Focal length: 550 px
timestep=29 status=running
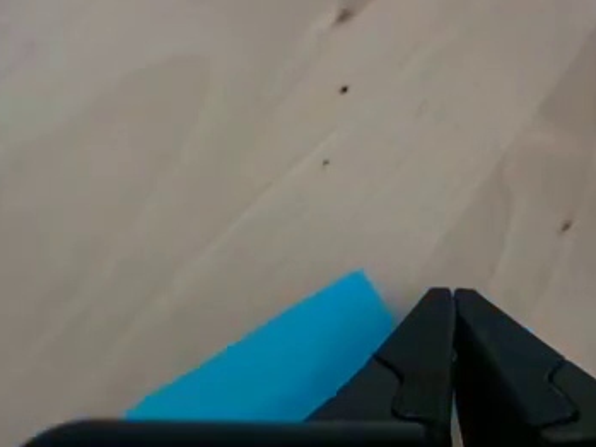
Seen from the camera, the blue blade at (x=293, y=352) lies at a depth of 9.4 centimetres.
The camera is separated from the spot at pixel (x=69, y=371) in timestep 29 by 9.6 centimetres.
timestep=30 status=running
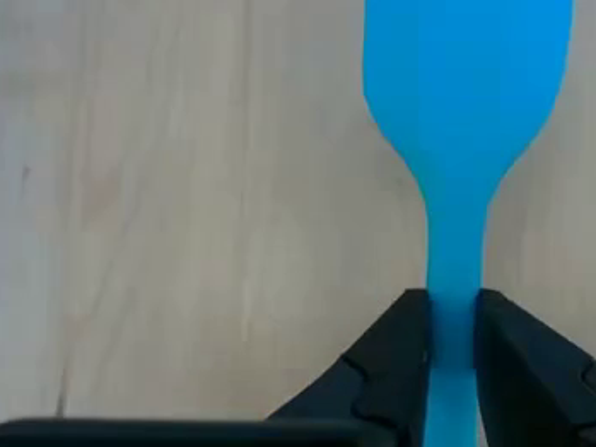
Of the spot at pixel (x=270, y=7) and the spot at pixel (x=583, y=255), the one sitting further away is the spot at pixel (x=270, y=7).
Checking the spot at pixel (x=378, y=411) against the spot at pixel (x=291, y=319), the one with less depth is the spot at pixel (x=378, y=411).
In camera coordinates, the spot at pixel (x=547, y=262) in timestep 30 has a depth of 12.2 centimetres.
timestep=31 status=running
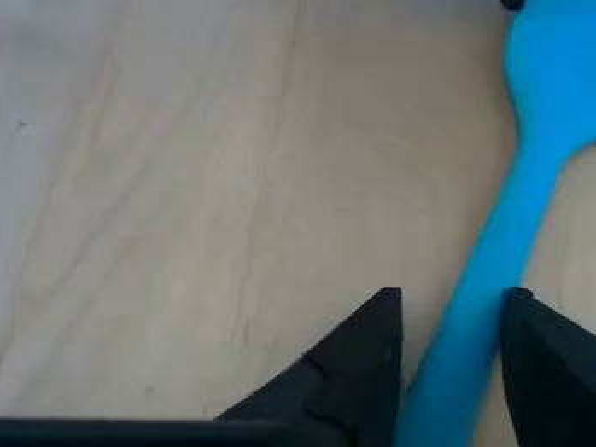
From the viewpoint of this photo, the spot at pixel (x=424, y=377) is 9.5 centimetres away.
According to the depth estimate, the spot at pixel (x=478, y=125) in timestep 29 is 10.4 centimetres from the camera.
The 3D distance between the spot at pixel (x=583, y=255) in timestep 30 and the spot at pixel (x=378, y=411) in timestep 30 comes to 8.5 centimetres.
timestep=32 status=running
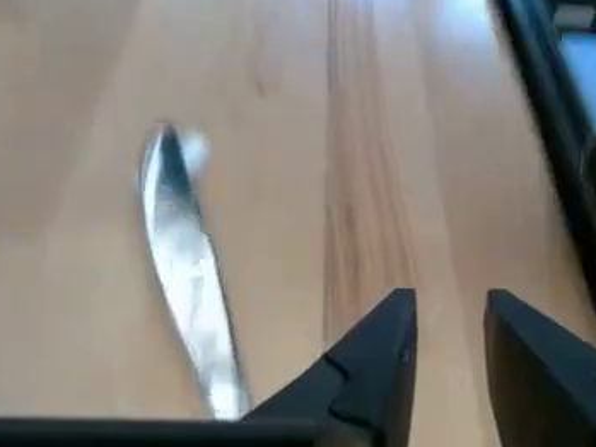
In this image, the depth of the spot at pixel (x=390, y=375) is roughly 6.8 centimetres.
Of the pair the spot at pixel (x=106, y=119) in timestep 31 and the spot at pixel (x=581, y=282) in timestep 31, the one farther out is the spot at pixel (x=106, y=119) in timestep 31.
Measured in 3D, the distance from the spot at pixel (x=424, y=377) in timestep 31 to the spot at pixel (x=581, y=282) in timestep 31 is 3.8 centimetres.
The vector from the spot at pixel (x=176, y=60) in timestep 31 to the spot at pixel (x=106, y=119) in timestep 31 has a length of 2.0 centimetres.
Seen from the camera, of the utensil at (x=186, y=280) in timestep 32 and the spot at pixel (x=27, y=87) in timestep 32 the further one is the spot at pixel (x=27, y=87) in timestep 32.
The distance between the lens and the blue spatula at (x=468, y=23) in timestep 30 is 10.3 centimetres.
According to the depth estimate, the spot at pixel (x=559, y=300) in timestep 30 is 12.1 centimetres from the camera.
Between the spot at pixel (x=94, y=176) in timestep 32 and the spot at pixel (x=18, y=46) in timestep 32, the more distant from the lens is the spot at pixel (x=18, y=46) in timestep 32.
